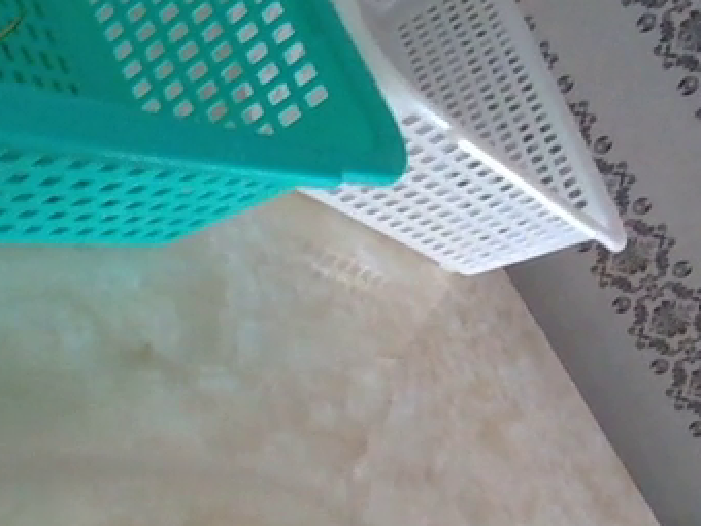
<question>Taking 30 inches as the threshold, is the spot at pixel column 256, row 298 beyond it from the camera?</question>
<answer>no</answer>
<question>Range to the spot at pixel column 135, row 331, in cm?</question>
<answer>31.3</answer>
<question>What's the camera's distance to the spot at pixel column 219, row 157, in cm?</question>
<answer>22.1</answer>
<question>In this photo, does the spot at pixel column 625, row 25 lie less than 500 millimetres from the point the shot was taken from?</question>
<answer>no</answer>
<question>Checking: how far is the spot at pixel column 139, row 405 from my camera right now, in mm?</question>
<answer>292</answer>
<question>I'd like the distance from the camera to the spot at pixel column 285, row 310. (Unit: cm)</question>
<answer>39.2</answer>
